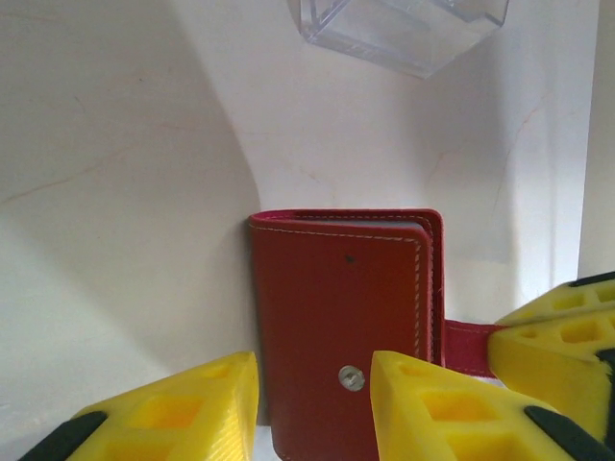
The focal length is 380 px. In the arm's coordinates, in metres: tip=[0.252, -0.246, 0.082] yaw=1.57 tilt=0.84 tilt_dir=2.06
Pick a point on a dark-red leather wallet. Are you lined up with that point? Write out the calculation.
Dark-red leather wallet: at (349, 280)
Going straight down, the gripper lands at: (189, 313)
Gap right in the picture ≈ 0.033 m
Gap up in the picture ≈ 0.015 m
Picture right, in the arm's axes = (cos(yaw), sin(yaw)) = (cos(1.57), sin(1.57)) = (0.001, 1.000)
Picture up, in the arm's axes = (-sin(yaw), cos(yaw)) = (-1.000, 0.001)
Move = gap right × picture right + gap up × picture up = 0.033 × (0.001, 1.000) + 0.015 × (-1.000, 0.001) = (-0.015, 0.033) m
New position = tip + move = (0.252, -0.246) + (-0.015, 0.033) = (0.237, -0.213) m
Distance to move = √((-0.015)² + 0.033²) = 0.036 m
Lined up (within 0.02 m)? 0.036 ≥ 0.02, so no
